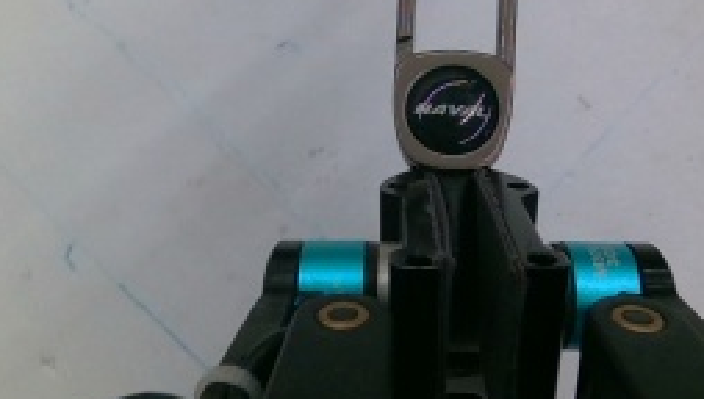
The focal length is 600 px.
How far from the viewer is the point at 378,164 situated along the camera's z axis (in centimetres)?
18.9

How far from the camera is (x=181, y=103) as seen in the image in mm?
192

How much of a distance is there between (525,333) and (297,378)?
0.111 feet

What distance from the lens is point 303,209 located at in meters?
0.190

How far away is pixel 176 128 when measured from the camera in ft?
0.628

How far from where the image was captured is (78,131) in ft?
0.631

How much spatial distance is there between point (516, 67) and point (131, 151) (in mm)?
124

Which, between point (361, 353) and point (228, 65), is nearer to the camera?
point (361, 353)

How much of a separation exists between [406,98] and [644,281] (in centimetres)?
5.9

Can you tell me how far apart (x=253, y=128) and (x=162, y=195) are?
0.035m

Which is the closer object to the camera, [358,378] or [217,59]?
[358,378]

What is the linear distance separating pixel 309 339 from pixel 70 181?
14.9 centimetres

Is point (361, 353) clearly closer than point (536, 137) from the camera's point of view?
Yes

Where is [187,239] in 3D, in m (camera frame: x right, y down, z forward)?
(-0.051, 0.012, 0.190)

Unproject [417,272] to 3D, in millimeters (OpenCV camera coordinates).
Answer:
(9, 10, 81)

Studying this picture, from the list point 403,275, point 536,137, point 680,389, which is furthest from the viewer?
point 536,137

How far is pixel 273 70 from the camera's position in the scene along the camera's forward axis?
19.1 cm

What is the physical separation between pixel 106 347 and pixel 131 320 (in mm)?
11

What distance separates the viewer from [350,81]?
19.0cm

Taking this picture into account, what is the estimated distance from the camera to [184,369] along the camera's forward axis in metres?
0.189

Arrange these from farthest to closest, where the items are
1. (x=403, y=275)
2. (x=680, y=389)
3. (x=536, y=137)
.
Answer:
(x=536, y=137)
(x=403, y=275)
(x=680, y=389)

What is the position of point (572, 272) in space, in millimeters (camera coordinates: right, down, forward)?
(31, 10, 84)

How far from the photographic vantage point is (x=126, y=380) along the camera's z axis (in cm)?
19.0
